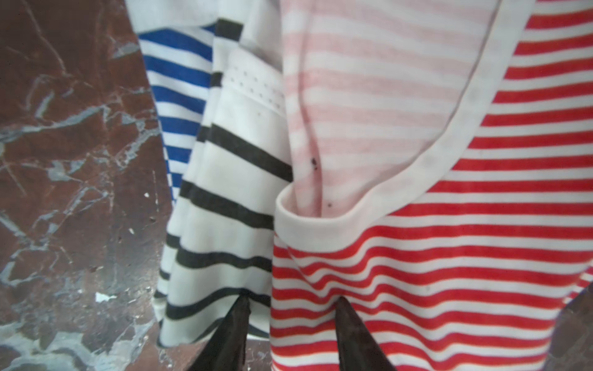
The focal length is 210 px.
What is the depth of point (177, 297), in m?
0.070
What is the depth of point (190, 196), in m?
0.067
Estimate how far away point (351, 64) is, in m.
0.070
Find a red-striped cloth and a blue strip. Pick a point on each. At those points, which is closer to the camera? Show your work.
Red-striped cloth: at (456, 255), depth ~ 9.2 cm
Blue strip: at (170, 37), depth ~ 7.0 cm
Comparison: 7.0 < 9.2
Closer to the camera: blue strip
